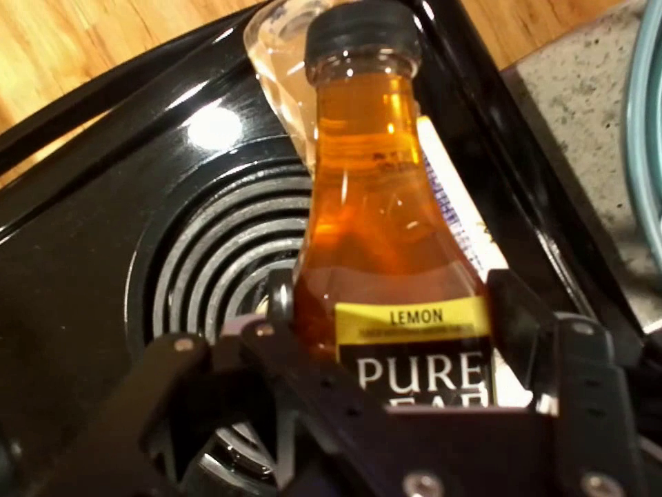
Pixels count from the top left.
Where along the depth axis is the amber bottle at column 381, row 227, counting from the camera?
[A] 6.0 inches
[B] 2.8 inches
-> A
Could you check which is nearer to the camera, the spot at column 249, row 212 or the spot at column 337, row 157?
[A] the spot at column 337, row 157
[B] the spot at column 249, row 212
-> A
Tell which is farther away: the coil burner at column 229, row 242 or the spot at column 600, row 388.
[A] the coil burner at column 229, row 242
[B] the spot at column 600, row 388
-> A
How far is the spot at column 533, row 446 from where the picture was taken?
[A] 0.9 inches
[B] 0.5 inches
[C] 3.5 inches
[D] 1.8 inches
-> C
